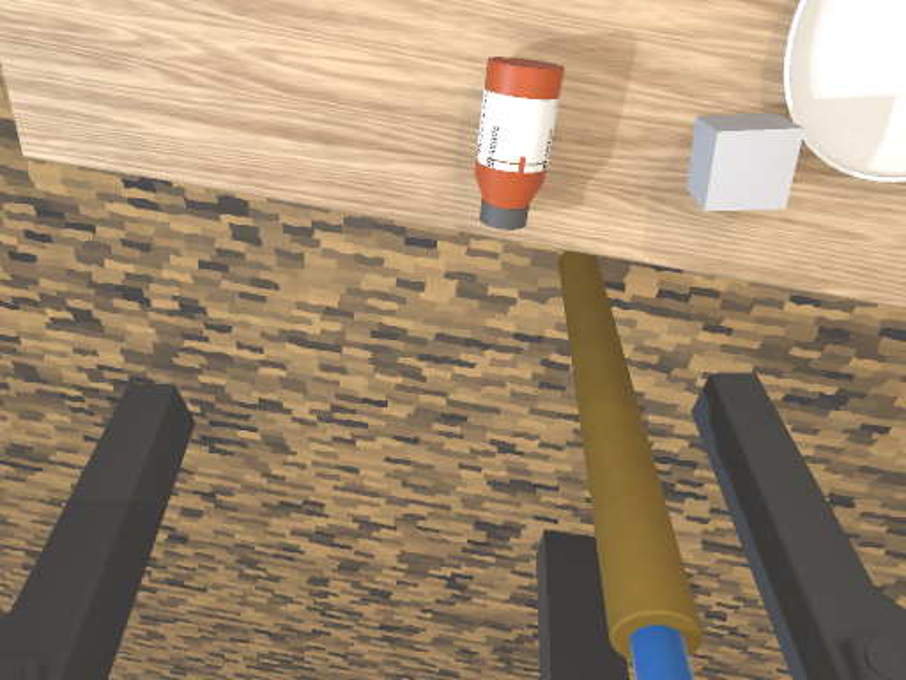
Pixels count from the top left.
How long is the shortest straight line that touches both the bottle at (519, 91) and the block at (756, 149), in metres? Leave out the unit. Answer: 0.084
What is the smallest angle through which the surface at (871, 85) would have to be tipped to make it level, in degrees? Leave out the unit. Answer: 0
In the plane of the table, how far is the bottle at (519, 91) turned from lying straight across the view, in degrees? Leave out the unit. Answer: 84
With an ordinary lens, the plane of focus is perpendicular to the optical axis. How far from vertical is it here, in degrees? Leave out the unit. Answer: 58
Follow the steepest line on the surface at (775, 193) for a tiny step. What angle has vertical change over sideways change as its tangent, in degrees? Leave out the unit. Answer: 0
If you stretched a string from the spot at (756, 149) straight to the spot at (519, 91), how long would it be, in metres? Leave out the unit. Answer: 0.131
